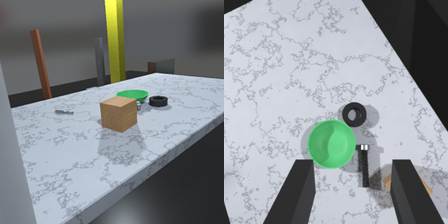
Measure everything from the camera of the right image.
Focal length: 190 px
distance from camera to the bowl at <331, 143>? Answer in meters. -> 0.439 meters
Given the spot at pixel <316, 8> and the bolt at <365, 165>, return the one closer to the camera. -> The bolt at <365, 165>
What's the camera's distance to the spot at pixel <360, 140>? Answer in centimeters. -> 43.5 centimeters
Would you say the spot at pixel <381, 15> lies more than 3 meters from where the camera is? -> No
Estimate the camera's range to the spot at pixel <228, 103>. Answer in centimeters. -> 51.2 centimeters
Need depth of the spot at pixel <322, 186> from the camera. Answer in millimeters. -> 425 millimeters
